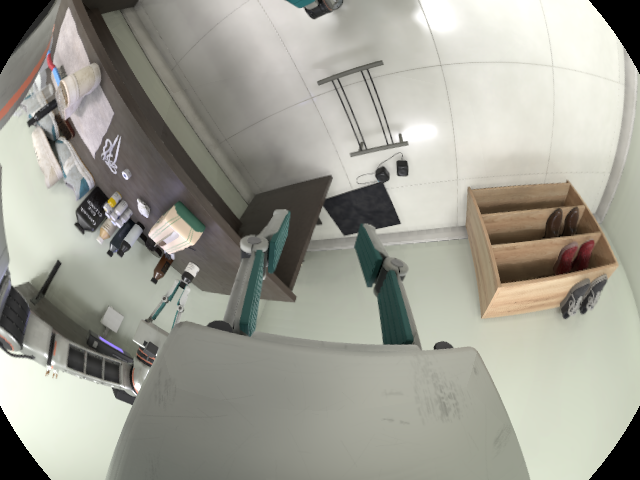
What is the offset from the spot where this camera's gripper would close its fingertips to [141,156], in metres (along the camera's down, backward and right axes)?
(-0.192, -0.183, -0.415)

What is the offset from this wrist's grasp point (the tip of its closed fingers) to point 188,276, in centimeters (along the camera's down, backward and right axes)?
(9.3, -30.0, -33.4)

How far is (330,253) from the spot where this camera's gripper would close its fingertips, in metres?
1.370

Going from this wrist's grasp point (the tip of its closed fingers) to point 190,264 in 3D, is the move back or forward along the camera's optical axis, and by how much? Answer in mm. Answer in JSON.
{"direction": "forward", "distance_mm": 317}

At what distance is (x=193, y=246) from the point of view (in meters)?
0.619

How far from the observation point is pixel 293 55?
706 millimetres

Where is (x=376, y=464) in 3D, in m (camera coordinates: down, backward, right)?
(0.043, -0.024, 0.011)

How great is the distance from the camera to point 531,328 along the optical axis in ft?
2.042

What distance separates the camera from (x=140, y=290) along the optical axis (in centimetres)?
71.7

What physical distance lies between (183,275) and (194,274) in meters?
0.030

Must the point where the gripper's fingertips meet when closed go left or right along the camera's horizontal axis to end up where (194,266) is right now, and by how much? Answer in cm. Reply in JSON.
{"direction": "left", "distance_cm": 32.6}

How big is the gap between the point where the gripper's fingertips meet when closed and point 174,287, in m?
0.468

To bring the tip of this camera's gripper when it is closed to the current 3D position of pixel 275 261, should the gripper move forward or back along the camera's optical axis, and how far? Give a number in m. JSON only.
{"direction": "back", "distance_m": 0.035}

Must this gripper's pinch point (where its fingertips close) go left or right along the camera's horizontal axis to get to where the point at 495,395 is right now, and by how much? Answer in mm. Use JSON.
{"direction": "right", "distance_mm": 48}

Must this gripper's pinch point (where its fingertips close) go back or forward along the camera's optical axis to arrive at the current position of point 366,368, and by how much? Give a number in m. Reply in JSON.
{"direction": "back", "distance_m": 0.126}

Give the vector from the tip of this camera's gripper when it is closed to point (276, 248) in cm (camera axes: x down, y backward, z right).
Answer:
(0.6, 4.0, -3.0)

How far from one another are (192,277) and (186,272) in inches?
0.80

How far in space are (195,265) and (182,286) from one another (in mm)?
66

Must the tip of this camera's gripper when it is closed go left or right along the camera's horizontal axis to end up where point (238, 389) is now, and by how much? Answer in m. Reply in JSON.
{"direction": "left", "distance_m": 0.020}

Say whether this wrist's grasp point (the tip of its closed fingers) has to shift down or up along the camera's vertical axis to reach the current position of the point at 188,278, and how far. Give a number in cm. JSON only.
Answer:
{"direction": "down", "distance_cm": 9.8}
